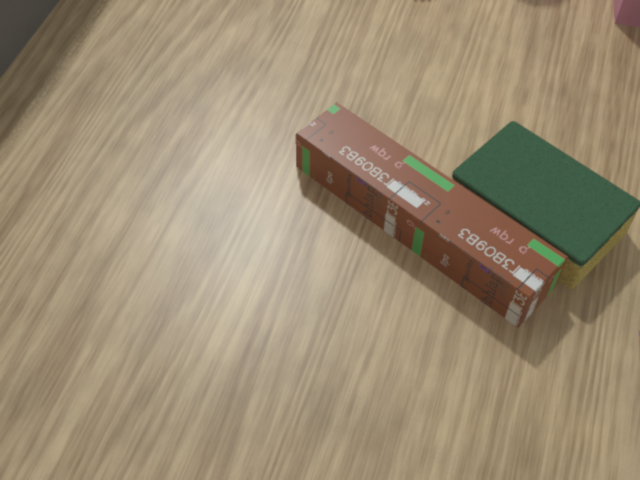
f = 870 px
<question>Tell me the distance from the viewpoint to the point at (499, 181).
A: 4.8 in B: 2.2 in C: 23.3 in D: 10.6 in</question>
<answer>C</answer>
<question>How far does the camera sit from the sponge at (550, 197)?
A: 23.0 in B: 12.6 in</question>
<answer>A</answer>
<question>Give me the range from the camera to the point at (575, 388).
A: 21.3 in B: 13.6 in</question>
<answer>A</answer>
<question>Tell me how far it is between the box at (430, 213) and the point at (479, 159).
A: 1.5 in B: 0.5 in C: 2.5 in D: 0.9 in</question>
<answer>C</answer>
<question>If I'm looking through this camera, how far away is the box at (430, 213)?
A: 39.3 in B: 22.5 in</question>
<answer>B</answer>
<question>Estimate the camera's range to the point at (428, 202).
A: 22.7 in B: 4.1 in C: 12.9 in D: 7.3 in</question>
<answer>A</answer>
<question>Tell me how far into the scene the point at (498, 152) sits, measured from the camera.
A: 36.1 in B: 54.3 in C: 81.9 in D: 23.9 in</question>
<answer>D</answer>
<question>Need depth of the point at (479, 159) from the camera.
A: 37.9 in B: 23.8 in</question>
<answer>B</answer>
